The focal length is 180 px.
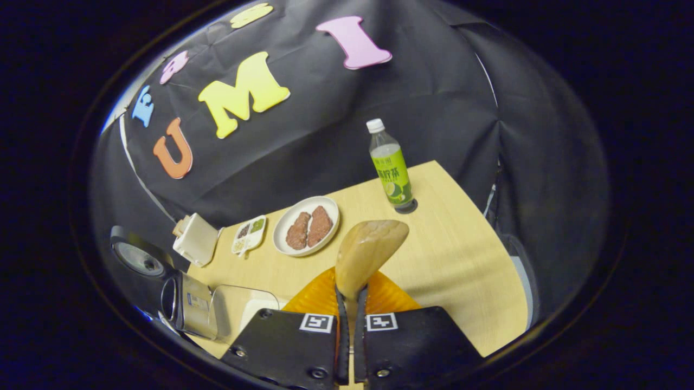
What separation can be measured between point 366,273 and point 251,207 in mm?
792

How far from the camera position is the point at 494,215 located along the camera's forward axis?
0.746 m

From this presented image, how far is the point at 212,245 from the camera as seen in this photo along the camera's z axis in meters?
0.563

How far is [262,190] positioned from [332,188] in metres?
0.306

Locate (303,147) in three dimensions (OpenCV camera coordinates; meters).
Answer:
(-0.159, -0.208, 0.589)

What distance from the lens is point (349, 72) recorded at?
0.426m

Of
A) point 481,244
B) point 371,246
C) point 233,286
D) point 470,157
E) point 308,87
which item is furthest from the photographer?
point 470,157

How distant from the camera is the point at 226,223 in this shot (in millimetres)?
772

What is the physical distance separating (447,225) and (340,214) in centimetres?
26.7

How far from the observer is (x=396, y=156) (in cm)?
31.2

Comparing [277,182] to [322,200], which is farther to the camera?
[277,182]

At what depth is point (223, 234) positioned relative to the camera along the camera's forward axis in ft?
2.110

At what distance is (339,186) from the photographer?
694 mm

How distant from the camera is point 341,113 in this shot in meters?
0.521

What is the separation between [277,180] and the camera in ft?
2.162

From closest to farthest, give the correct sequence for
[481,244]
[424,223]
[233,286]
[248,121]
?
1. [481,244]
2. [424,223]
3. [233,286]
4. [248,121]

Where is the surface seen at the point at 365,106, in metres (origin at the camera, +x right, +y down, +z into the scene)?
(0.058, -0.348, 0.505)

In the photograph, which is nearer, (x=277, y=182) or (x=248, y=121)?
(x=248, y=121)

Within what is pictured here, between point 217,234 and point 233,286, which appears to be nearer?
point 233,286

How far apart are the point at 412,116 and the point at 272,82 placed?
515 millimetres

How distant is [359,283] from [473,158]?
2.514ft

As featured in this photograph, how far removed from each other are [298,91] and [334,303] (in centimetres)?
63.4

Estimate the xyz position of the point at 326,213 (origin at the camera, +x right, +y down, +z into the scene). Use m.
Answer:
(-0.058, 0.044, 0.451)
